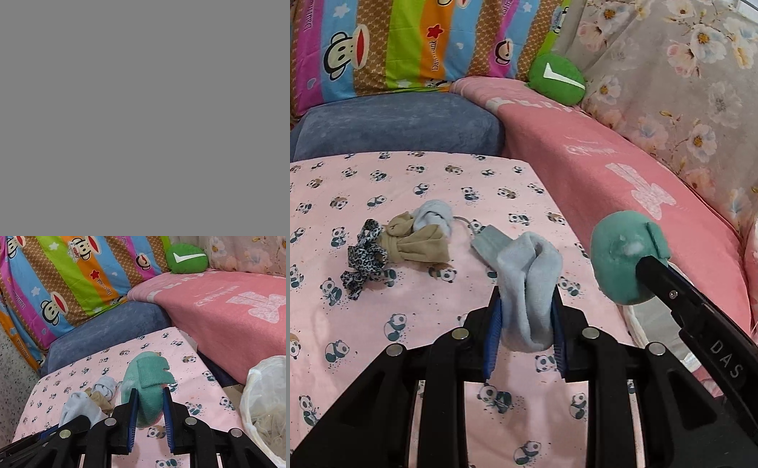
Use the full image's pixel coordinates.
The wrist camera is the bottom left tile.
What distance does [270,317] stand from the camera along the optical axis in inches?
12.11

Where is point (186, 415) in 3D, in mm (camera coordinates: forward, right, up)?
(84, 26, -39)

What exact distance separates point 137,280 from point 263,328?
0.988 meters

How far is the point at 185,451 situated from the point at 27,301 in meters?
1.075

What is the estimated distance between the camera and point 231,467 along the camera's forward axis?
0.151 ft

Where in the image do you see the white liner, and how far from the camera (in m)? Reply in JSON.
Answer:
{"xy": [258, 377], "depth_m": 0.232}

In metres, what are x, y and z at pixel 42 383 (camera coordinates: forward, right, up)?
(0.553, -0.455, -0.134)

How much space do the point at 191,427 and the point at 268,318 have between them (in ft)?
1.417

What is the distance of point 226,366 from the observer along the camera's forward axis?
19.41 inches

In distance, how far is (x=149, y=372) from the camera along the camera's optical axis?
0.119 meters

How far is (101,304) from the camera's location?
1.025 meters

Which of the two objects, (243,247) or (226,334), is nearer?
(226,334)

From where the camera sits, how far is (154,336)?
1.720 feet

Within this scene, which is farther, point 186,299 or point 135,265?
point 135,265

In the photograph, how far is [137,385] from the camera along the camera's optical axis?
0.391 feet

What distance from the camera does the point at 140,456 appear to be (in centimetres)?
20.9

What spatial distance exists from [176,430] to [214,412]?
7.86 inches

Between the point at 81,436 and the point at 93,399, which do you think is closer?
the point at 81,436
